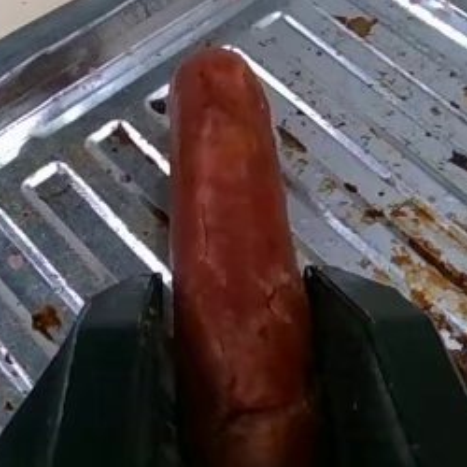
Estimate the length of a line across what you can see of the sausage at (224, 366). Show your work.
Real span ≈ 1.6 cm
Endpoints: (177, 369), (311, 361)
Span in pixels = sqrt((311 - 177)^2 + (369 - 361)^2) = 134 px
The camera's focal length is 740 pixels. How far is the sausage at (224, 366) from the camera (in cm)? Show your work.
Distance from the camera = focal length * real span / span in pixels = 740 * 1.6 / 134 = 8.8 cm
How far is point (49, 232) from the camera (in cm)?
11.9
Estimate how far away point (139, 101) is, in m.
0.133
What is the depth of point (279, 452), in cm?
7.8
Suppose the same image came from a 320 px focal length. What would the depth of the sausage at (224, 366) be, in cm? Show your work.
Distance from the camera = focal length * real span / span in pixels = 320 * 1.6 / 134 = 3.8 cm
